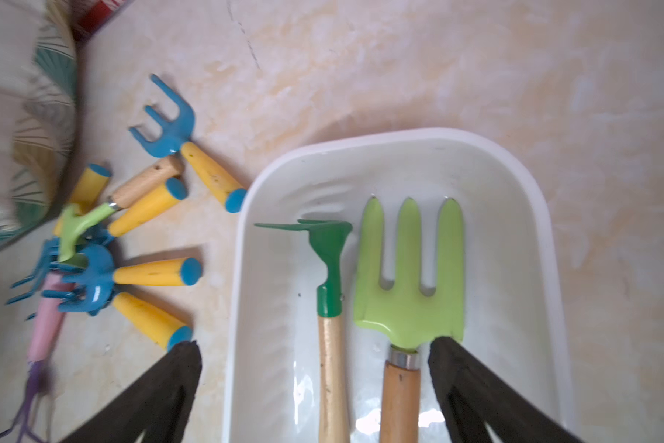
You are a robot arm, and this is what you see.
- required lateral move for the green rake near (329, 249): right
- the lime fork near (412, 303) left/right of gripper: right
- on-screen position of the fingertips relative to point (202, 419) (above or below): above
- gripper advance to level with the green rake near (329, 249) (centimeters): 8.4
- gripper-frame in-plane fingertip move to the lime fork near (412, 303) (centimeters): right 6.9, down 3.9
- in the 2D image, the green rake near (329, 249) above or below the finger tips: above
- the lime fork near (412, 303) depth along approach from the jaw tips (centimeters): 6.9
